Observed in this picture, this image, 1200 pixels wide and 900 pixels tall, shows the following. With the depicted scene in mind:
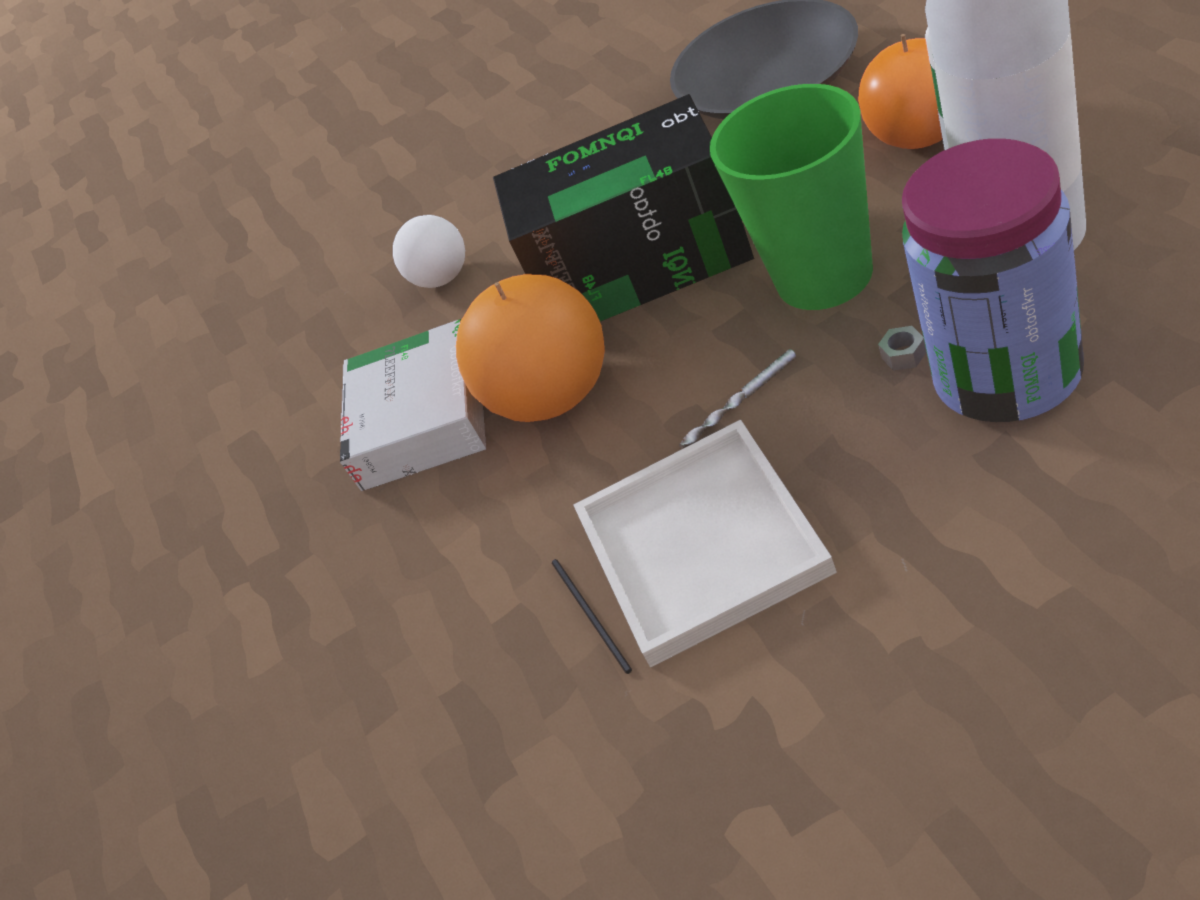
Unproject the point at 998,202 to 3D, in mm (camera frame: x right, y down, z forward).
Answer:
(159, -99, 507)

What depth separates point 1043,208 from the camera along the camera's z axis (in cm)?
49.9

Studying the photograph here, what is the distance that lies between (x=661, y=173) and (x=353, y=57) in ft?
1.622

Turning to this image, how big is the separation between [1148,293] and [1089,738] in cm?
23.8

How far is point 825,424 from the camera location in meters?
0.617

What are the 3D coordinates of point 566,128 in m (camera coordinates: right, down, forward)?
(-0.023, -0.222, 0.876)

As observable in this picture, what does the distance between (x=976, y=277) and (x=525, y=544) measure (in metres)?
0.251

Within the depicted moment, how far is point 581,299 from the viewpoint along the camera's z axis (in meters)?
0.659

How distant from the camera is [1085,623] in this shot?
0.502 metres

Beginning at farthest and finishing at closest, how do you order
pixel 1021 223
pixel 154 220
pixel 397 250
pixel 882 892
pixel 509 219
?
pixel 154 220, pixel 397 250, pixel 509 219, pixel 1021 223, pixel 882 892

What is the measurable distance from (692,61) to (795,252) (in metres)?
0.261

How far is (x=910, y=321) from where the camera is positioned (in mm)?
644

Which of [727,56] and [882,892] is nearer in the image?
[882,892]

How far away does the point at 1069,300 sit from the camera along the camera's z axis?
21.19 inches

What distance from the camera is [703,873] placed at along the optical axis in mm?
487

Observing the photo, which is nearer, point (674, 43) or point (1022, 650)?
point (1022, 650)

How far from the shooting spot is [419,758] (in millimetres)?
567

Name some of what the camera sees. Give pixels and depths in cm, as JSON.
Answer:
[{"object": "tray", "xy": [701, 542], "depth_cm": 59.0}, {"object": "nut", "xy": [901, 340], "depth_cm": 63.1}]
